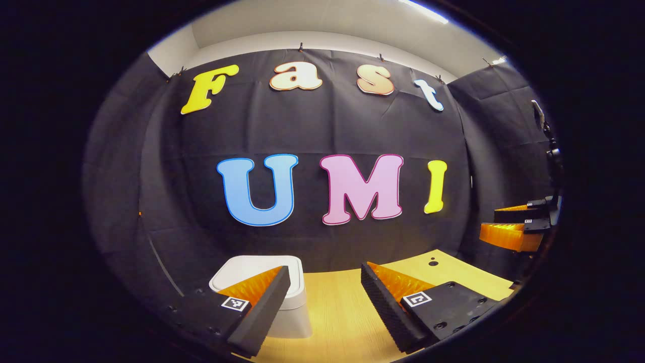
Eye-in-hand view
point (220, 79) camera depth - 0.51 m
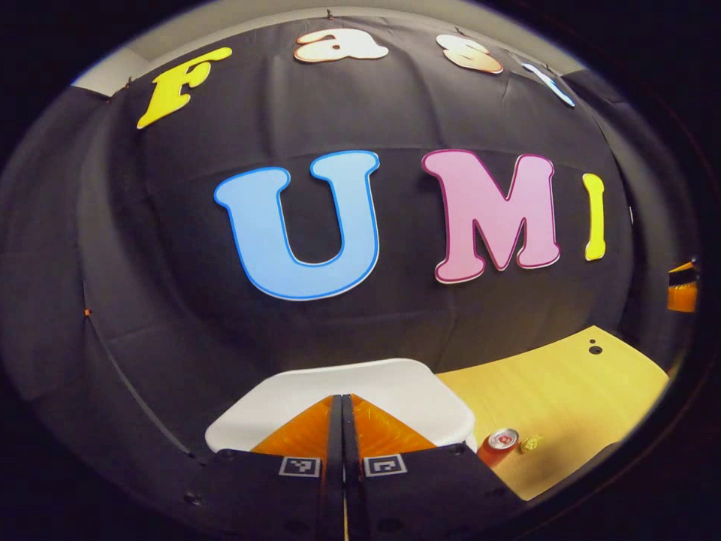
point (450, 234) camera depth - 0.46 m
